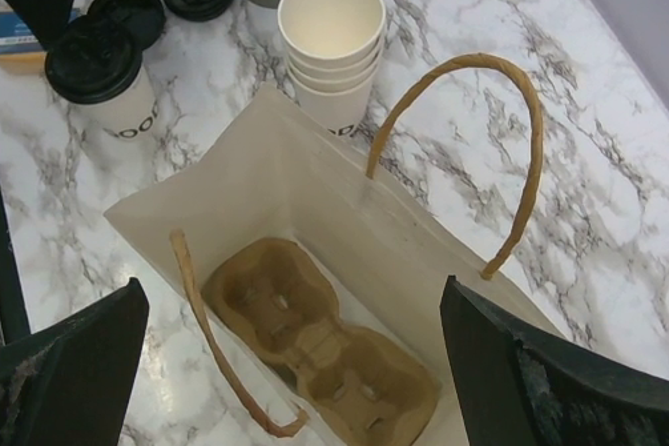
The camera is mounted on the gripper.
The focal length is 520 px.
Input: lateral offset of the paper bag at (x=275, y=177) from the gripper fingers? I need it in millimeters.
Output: Left: 19 mm.
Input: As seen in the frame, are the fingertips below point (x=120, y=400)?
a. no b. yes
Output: a. no
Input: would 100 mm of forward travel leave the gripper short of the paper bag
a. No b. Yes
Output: b. Yes
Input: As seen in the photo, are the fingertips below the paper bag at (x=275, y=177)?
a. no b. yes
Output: b. yes
